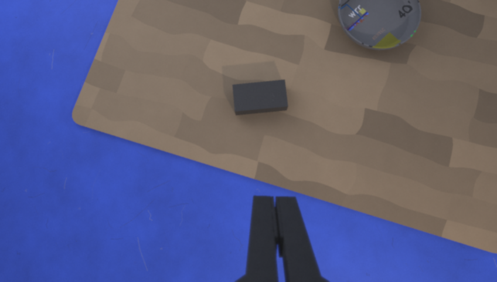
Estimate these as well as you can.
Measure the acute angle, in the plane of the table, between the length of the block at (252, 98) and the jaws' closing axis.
7°
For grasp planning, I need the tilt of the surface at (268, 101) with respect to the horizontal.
0°
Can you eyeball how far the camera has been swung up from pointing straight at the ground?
10°
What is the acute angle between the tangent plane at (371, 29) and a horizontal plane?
0°
